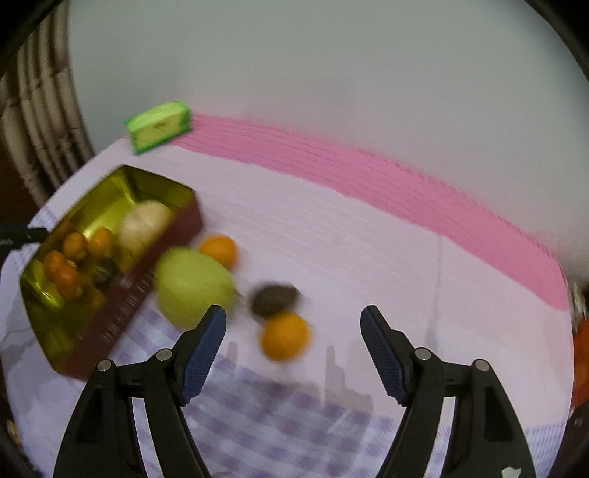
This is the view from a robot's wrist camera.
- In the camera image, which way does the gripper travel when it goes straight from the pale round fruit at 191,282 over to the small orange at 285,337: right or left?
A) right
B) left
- A
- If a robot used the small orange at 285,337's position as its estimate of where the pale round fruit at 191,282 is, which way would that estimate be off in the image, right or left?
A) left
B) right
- B
